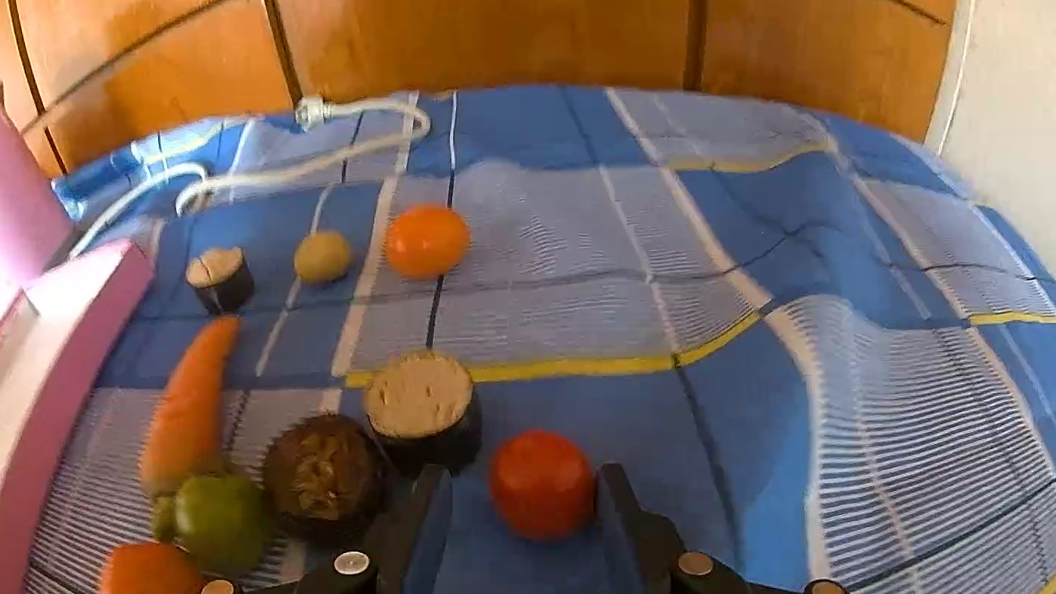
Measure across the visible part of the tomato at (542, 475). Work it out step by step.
Physical size ≈ 3.1 cm
Edge pixels: (542, 430), (542, 541)
Apparent size = 541 - 430 = 111 px
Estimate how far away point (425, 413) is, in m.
0.129
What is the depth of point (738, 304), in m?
0.184
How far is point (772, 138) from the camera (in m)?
0.295
